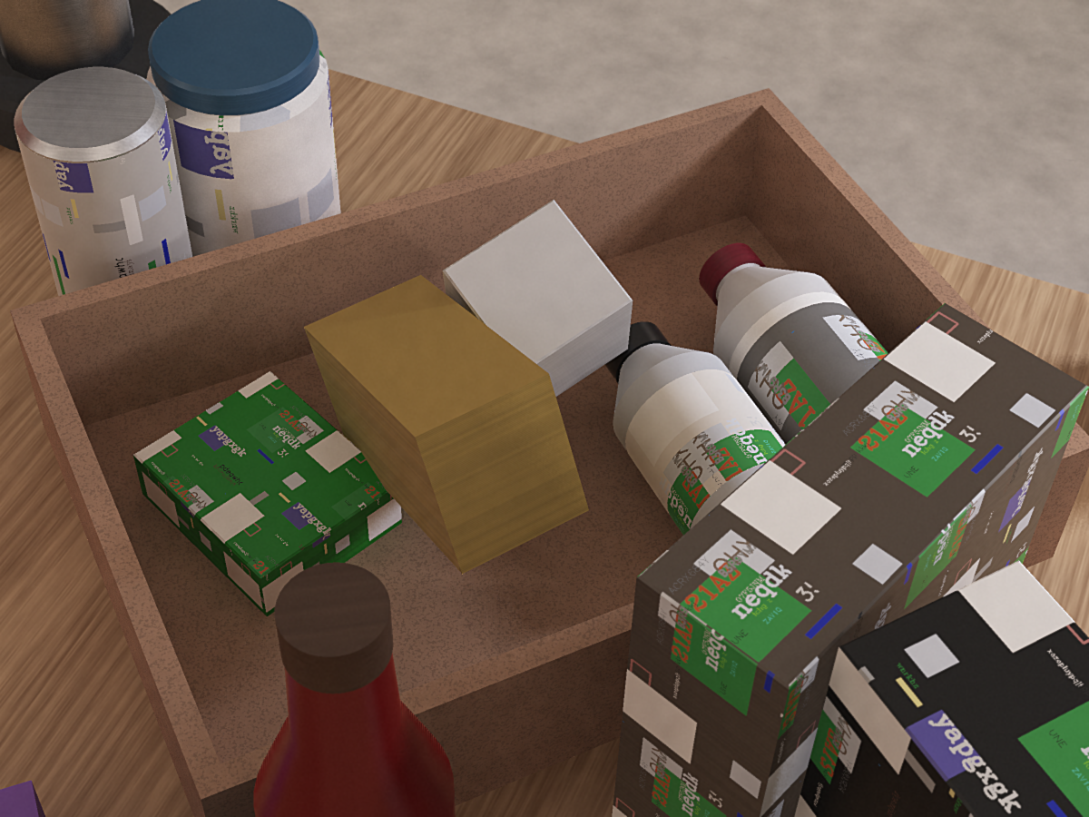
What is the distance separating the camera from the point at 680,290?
85.7cm

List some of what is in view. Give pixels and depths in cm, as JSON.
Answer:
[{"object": "cube", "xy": [545, 296], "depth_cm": 71.8}, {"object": "box", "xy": [266, 488], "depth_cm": 72.8}]

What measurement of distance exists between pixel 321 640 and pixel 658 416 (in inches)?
12.52

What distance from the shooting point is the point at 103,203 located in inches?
29.73

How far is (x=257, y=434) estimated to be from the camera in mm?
749

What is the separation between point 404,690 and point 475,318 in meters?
0.154

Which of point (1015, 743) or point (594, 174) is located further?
point (594, 174)

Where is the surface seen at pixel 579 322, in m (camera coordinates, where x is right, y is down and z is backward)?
(0.015, -0.036, -0.714)

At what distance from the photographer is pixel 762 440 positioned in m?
0.716

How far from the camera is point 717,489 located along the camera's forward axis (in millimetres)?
703

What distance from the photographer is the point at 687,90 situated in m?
2.013

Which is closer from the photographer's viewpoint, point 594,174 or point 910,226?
point 594,174

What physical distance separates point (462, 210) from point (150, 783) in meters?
0.297

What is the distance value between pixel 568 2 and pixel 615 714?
1585 millimetres

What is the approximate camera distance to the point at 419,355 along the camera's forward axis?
686 mm

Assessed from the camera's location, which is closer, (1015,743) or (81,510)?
(1015,743)

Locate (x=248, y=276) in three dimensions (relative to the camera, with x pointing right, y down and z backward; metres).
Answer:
(-0.133, -0.059, -0.769)

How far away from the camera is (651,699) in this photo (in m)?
0.529
